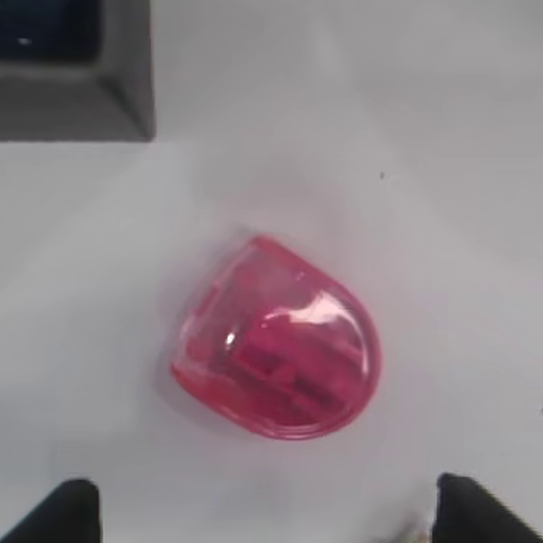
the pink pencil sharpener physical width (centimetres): 4.2
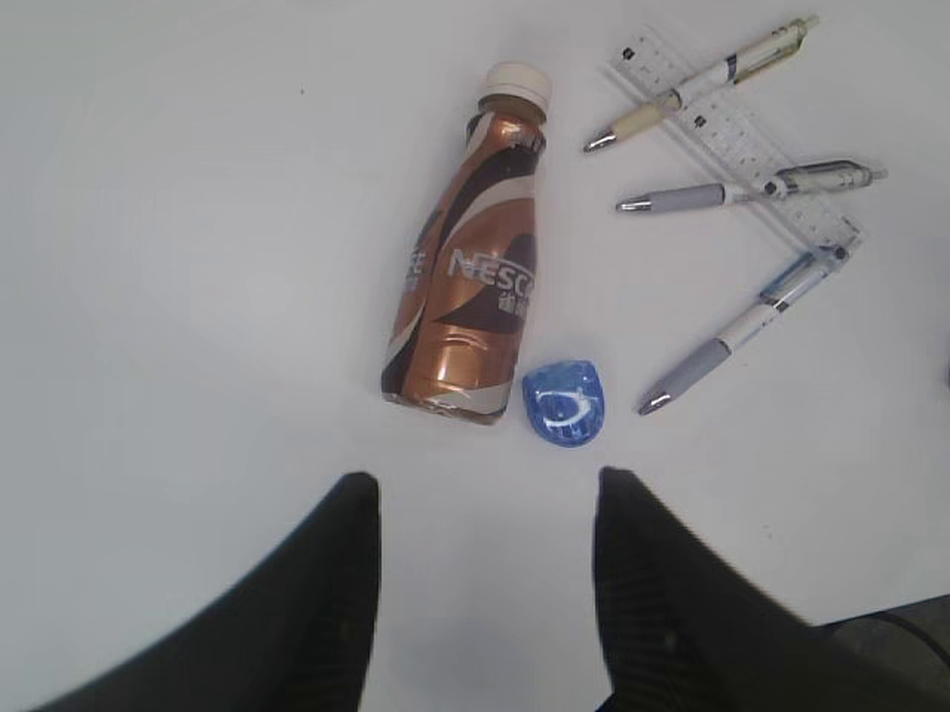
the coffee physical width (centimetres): 5.2
